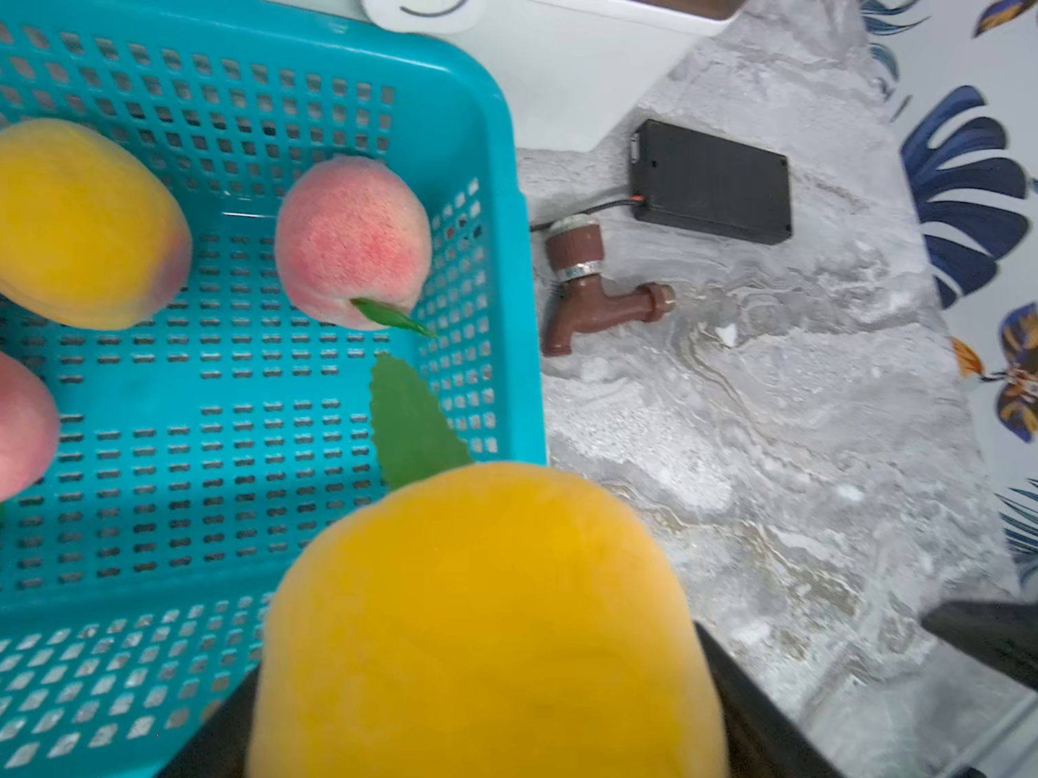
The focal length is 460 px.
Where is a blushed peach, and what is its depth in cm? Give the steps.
Pixel: (351, 242)
Opposite edges: (276, 232), (431, 254)
Span in pixels = √((431 - 276)² + (254 - 232)²) = 157 px
Actual span ≈ 6.9 cm
Distance = focal length × actual span / span in pixels = 460 × 6.9 / 157 = 20.2 cm
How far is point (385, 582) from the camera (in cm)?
6.4
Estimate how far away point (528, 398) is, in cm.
19.9
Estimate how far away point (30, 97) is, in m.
0.189
